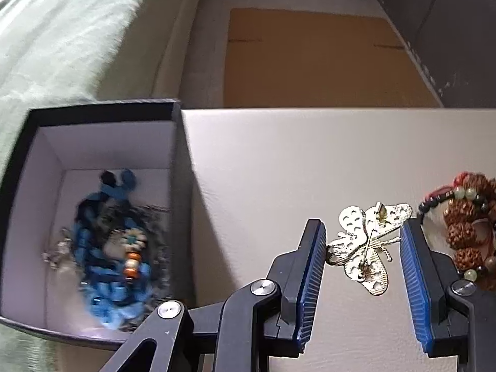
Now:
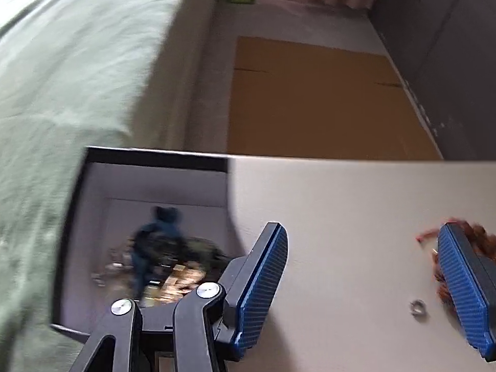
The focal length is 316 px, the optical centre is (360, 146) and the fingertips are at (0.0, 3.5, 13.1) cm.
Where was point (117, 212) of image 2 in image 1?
[71, 183]
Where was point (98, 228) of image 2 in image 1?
[52, 205]
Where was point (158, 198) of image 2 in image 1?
[112, 163]
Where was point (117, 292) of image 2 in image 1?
[66, 273]
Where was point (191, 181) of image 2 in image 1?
[141, 138]
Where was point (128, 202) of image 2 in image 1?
[82, 172]
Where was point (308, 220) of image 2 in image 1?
[285, 177]
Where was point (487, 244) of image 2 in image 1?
out of view
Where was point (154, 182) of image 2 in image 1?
[104, 144]
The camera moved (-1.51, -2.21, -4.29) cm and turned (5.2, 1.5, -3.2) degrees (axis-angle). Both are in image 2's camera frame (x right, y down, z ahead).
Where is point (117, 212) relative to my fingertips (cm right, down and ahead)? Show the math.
Match in image 1: (71, 183)
Lens distortion: too large to triangulate
Depth by eye ≈ 17.1 cm
Right of the camera ≈ -17.3 cm
Down from the camera ≈ 4.6 cm
From the fingertips = (right, down, depth) − fingertips = (-17.3, 4.6, 17.1) − (0.0, 3.5, 13.1) = (-17.3, 1.1, 4.0) cm
Would the fingertips close on that exact spot? no
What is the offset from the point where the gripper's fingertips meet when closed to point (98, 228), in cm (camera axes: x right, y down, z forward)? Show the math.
Match in image 1: (52, 205)
Lens distortion: too large to triangulate
Depth by eye ≈ 15.0 cm
Right of the camera ≈ -17.4 cm
Down from the camera ≈ 5.5 cm
From the fingertips = (right, down, depth) − fingertips = (-17.4, 5.5, 15.0) − (0.0, 3.5, 13.1) = (-17.4, 2.0, 1.9) cm
Would the fingertips close on that exact spot? no
